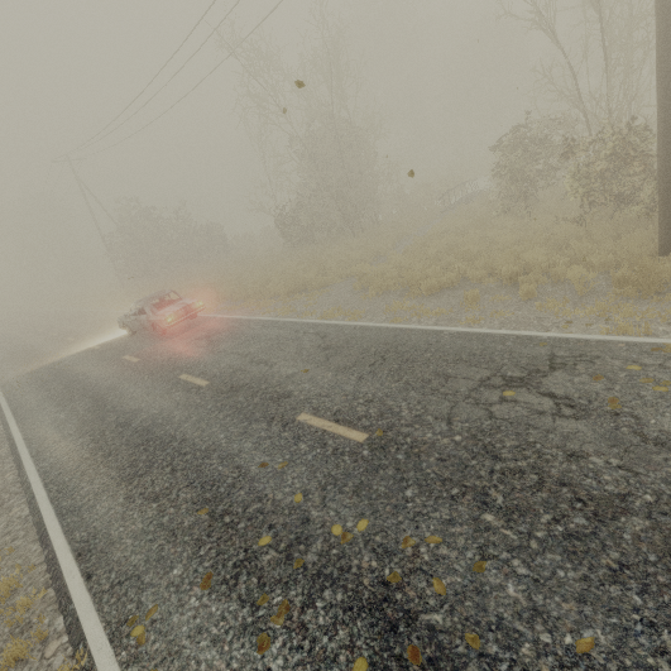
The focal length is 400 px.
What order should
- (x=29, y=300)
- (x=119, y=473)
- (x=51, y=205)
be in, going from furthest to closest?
(x=29, y=300), (x=51, y=205), (x=119, y=473)

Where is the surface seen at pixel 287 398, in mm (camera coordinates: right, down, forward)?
(-901, 1170, 7489)

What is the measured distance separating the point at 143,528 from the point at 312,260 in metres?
14.9

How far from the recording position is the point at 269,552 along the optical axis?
175 inches

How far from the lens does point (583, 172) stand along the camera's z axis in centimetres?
1108

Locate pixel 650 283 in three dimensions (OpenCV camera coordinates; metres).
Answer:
(5.64, -0.93, 7.44)

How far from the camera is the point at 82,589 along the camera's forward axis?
15.9ft

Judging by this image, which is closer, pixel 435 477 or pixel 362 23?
pixel 435 477

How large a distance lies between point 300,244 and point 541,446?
73.4 feet

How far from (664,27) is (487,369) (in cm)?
746

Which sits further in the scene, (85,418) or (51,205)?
(51,205)

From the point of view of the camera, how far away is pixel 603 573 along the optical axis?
3264mm

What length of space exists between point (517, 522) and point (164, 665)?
3521 millimetres

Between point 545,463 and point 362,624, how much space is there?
2.48m

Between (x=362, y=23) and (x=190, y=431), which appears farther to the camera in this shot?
(x=362, y=23)

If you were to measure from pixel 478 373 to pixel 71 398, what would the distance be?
1130 cm

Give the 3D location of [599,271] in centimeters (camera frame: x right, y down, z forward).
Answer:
(591, -145, 925)

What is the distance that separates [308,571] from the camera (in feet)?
13.4

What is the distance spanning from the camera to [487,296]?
9837 mm

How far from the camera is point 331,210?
23009mm

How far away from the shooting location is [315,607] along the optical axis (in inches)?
147

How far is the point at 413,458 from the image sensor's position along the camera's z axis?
5060 millimetres

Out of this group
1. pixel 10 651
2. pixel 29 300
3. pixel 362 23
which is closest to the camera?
pixel 10 651
